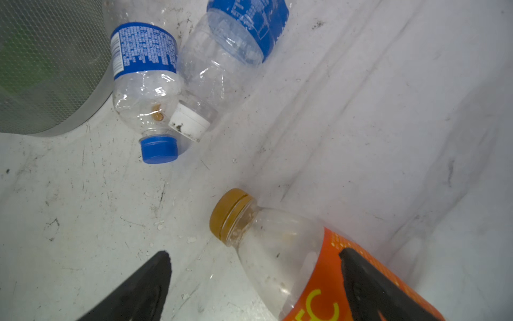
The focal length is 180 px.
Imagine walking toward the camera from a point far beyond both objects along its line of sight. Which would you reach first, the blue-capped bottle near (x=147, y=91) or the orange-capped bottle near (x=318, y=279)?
The blue-capped bottle.

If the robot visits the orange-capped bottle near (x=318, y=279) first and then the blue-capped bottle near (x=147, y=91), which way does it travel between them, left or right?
Left.

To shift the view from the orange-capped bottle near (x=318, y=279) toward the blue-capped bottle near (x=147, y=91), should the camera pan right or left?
Left.

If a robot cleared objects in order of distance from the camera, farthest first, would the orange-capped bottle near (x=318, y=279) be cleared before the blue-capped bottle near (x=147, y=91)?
No.

